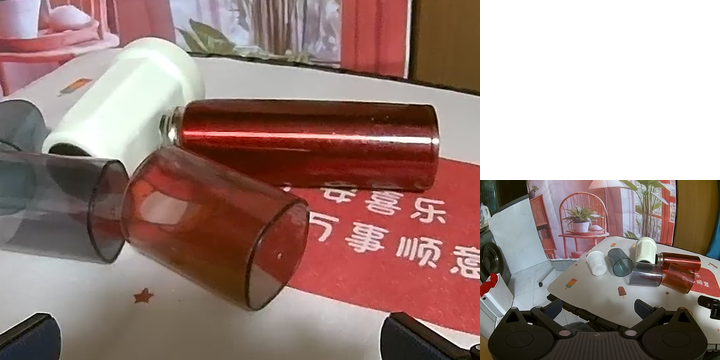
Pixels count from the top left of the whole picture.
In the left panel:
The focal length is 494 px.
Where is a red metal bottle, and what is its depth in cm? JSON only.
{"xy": [302, 141], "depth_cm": 33.2}
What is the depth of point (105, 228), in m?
0.289
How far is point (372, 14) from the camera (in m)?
0.668
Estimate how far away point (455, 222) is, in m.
0.311
